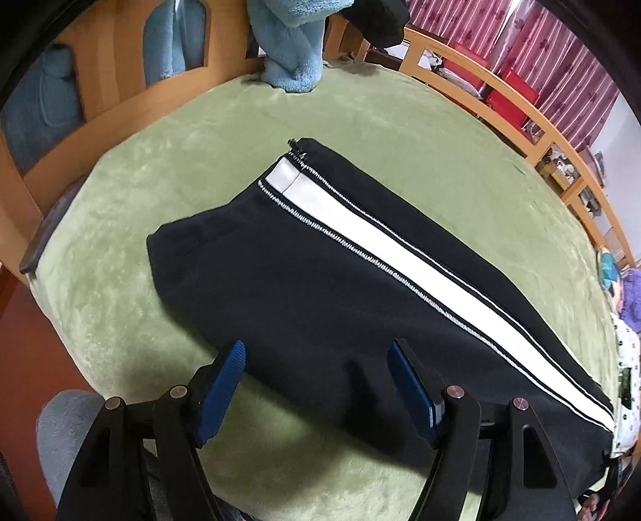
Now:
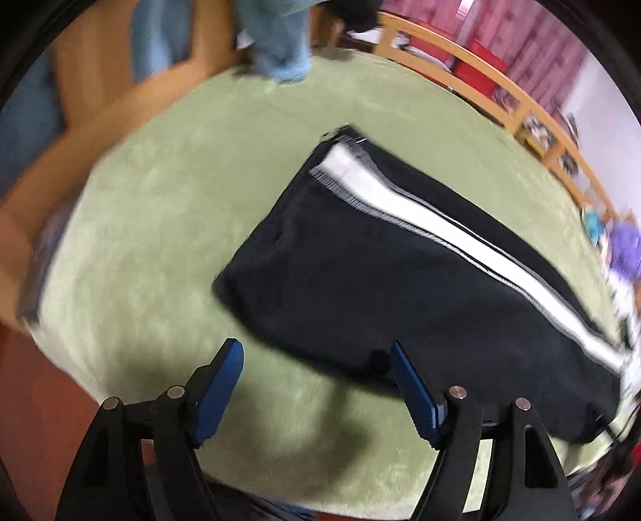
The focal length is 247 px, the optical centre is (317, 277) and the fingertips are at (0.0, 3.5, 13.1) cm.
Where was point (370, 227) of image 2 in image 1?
[310, 241]
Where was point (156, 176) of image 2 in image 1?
[145, 171]
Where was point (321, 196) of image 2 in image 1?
[263, 205]
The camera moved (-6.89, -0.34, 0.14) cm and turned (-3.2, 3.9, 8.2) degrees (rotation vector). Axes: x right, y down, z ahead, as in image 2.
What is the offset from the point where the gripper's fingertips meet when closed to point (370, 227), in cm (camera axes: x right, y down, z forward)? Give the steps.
In image 1: (310, 241)
Lens distortion: small
Without the rotation = (310, 241) rotated by (3.2, -3.9, -8.2) degrees = (287, 229)
Shift in x = 287 - 370 = -83 px
Pixels from centre = 287 - 317 = -30 px
Depth = (focal length * move right - pixels from centre * move ahead) / shift = (247 * (-6.89) - (-30) * 0.14) / (-83) = (-1701.83 - (-4.2)) / (-83) = -1697.63 / (-83) = 20.5 cm
Right of the camera: about 4.6 cm
Down from the camera: about -4.3 cm
From the fingertips = (right, down, depth) - fingertips = (4.6, -4.3, 20.5) - (0.0, 3.5, 13.1) = (4.6, -7.8, 7.4) cm
Between the fingers? no
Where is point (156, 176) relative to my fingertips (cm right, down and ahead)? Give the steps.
In image 1: (145, 171)
Lens distortion: too large to triangulate
Depth by eye: about 19.0 cm
Right of the camera: about -15.8 cm
Down from the camera: about -9.9 cm
From the fingertips = (right, down, depth) - fingertips = (-15.8, -9.9, 19.0) - (0.0, 3.5, 13.1) = (-15.8, -13.4, 5.9) cm
Between the fingers? no
